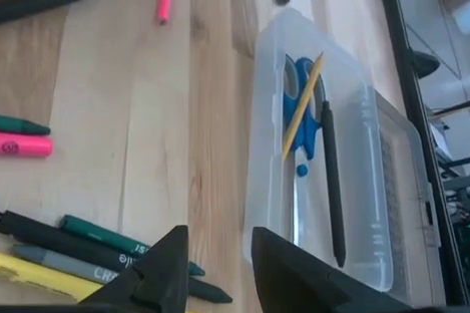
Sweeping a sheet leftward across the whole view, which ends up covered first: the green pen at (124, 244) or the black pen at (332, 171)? the black pen
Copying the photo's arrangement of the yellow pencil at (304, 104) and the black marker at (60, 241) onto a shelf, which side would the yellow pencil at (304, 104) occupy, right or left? right
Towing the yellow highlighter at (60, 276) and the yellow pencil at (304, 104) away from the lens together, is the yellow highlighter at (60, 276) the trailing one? yes
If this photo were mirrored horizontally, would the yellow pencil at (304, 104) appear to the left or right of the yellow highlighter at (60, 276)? left
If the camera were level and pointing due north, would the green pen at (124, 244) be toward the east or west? west
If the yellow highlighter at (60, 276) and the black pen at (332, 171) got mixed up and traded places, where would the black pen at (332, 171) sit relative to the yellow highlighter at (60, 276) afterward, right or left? left
